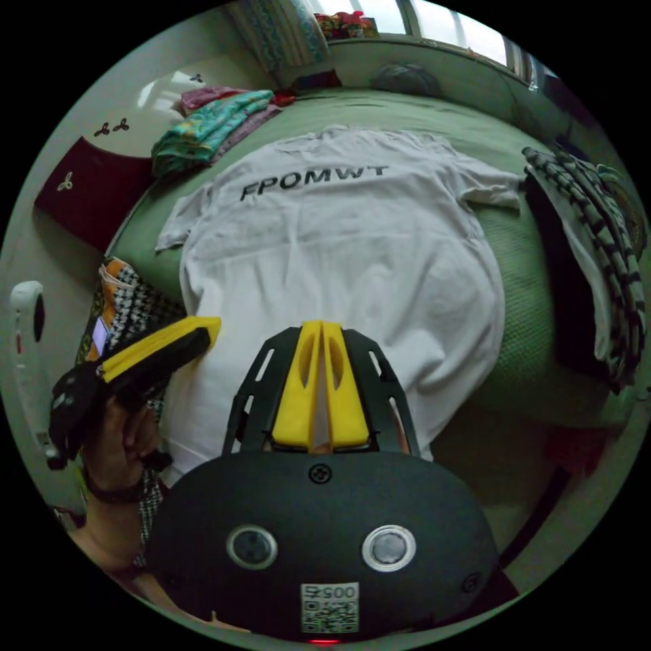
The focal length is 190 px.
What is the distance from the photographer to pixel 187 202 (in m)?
0.351

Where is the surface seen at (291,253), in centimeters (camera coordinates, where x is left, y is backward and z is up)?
(4.5, -23.2, 10.0)

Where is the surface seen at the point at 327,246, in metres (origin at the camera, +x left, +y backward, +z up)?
(-0.001, -0.220, 0.103)

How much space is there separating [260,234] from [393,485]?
306mm

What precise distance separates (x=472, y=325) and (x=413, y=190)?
0.201 m

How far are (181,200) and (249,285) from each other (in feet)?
1.484

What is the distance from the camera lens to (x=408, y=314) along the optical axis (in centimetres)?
18.0

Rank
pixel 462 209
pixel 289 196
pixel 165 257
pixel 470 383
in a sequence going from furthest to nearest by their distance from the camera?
1. pixel 165 257
2. pixel 289 196
3. pixel 462 209
4. pixel 470 383

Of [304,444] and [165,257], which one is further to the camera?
[165,257]

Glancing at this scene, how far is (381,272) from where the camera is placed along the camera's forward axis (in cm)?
19.7

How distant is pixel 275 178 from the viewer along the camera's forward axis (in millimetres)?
271

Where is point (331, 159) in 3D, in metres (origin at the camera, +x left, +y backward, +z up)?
(-0.008, -0.260, 0.305)

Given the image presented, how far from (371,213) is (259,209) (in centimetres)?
18.2

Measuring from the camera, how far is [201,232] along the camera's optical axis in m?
0.292

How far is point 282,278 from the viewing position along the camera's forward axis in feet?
0.747

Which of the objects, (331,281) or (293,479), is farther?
(331,281)

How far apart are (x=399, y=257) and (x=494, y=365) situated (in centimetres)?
16.2

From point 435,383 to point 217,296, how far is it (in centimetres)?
29.4

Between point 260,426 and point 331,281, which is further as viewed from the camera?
point 331,281

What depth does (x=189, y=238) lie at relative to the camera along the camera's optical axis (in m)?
0.299

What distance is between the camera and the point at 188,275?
26.8cm

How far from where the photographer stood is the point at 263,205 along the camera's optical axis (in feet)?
0.872

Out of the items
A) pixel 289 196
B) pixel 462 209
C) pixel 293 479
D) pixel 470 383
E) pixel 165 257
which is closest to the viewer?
pixel 293 479
